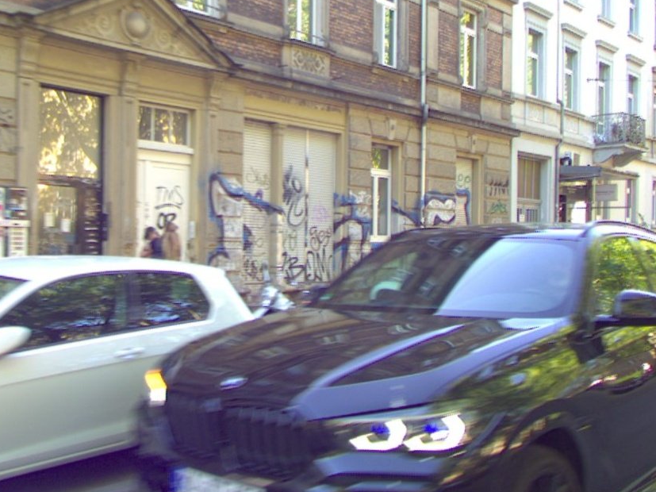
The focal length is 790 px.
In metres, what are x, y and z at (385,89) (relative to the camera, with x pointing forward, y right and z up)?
(18.90, 1.25, 3.50)

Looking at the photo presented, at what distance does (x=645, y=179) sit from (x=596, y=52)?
6278 millimetres

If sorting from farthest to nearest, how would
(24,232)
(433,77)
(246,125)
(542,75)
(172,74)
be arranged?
(542,75) → (433,77) → (246,125) → (172,74) → (24,232)

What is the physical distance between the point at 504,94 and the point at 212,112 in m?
11.3

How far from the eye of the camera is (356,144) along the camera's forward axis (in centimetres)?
1801

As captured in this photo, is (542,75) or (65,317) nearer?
(65,317)

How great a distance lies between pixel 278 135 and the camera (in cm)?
1622

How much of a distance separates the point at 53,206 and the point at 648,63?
89.5 feet

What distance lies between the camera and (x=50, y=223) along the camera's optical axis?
45.6 feet

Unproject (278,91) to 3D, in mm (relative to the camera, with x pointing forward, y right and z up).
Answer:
(16117, -1022, 3014)

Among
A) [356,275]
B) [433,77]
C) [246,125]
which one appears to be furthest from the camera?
[433,77]

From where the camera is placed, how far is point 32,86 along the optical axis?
11.3m

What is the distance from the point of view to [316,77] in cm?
1665

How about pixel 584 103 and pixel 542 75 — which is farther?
pixel 584 103

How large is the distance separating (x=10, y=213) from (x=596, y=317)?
348 inches

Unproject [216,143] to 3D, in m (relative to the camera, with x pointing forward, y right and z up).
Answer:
(14.50, -2.08, 1.83)

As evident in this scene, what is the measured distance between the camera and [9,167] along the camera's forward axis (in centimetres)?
1105

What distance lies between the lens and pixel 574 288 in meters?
4.30

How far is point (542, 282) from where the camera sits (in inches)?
204

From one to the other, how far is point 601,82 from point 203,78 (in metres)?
19.2

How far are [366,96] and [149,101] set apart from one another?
19.6 ft

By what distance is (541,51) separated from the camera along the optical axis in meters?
25.7

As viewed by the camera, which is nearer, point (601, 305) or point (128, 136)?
point (601, 305)
